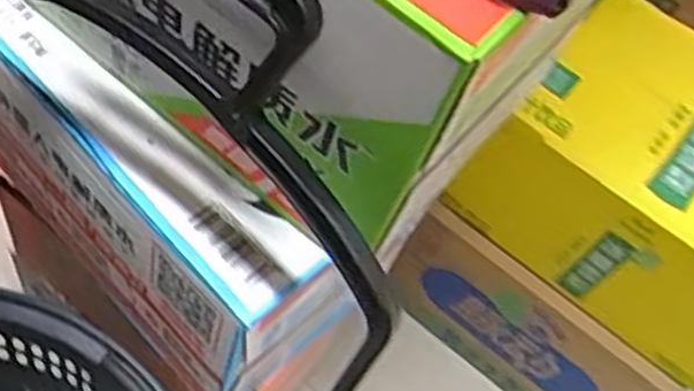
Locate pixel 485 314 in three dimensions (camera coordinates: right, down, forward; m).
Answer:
(0.170, 0.150, 1.071)

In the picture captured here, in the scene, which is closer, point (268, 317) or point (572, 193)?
point (268, 317)

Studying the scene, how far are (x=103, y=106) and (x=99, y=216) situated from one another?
0.084m

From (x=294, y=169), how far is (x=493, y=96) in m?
0.125

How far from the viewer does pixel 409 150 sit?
15.85 inches

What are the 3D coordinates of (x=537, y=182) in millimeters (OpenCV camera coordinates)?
(192, -14, 886)

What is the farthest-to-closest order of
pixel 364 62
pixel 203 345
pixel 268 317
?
pixel 203 345 → pixel 268 317 → pixel 364 62

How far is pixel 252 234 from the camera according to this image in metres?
0.524

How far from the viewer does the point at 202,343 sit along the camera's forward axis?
0.565 metres

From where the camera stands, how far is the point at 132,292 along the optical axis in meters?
0.630

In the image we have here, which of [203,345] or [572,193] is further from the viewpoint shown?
[572,193]

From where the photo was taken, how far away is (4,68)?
560 millimetres

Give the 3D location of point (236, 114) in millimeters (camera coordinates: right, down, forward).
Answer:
(-56, -40, 403)

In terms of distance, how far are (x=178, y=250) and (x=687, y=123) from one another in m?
0.593

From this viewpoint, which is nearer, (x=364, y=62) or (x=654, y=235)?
(x=364, y=62)

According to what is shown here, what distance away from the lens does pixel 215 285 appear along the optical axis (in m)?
0.500

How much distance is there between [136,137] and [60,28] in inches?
4.06

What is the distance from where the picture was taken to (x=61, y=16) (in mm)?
556

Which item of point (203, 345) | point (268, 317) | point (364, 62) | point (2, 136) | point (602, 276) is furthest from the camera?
point (602, 276)

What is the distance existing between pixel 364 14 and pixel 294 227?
0.665 ft

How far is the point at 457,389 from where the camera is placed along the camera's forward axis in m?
1.157

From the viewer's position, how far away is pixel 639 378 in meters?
0.974

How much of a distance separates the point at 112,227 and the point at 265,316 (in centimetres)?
14.5
